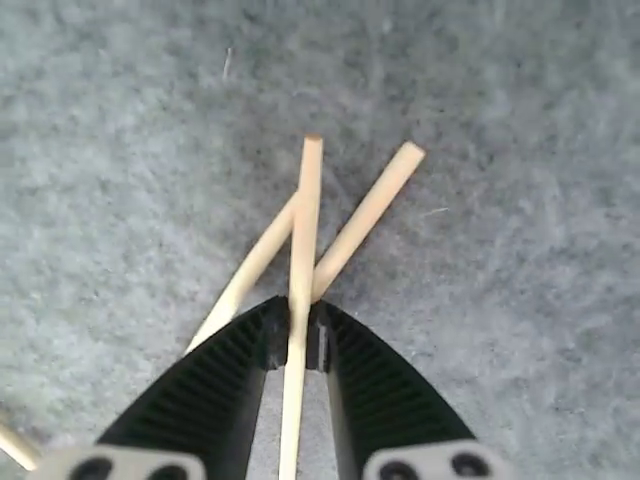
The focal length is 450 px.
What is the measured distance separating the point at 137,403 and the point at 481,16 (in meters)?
0.10

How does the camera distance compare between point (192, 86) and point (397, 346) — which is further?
point (397, 346)

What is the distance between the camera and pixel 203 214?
12.1 centimetres

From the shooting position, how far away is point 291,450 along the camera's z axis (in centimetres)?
15.9

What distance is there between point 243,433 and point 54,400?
104 mm

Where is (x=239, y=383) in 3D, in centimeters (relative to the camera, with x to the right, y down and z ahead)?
(-1.6, 3.1, 9.6)

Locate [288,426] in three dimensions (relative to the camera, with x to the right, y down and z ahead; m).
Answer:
(-0.009, 0.064, 0.152)

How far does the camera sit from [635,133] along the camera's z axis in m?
0.11

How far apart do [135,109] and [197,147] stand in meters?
0.02

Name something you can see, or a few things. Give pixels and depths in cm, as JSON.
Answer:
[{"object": "grey counter", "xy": [520, 120], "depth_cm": 10.6}]

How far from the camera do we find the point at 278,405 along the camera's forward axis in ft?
0.51

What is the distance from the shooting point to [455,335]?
0.453ft

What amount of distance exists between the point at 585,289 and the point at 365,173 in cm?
7.2

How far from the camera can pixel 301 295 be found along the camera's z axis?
0.12 metres

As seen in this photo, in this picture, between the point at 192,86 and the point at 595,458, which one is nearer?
the point at 192,86

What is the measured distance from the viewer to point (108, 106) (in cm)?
10.8

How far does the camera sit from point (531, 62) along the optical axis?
10.0 cm
